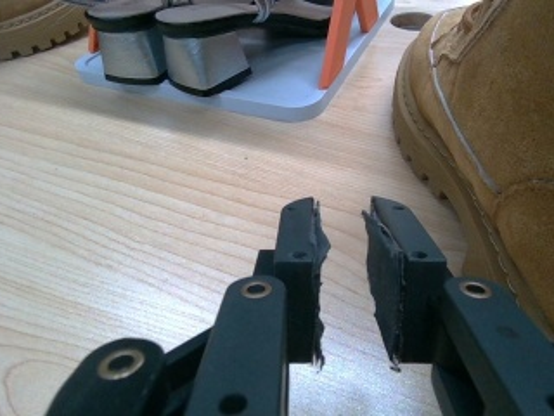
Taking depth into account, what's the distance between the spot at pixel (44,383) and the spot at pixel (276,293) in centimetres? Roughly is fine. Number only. 15
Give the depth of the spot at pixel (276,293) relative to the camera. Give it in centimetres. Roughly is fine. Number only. 7
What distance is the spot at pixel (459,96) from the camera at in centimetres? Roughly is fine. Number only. 15
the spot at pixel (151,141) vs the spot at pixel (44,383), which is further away spot at pixel (151,141)
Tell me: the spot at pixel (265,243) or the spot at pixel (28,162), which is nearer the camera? spot at pixel (265,243)
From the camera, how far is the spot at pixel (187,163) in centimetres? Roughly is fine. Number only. 26
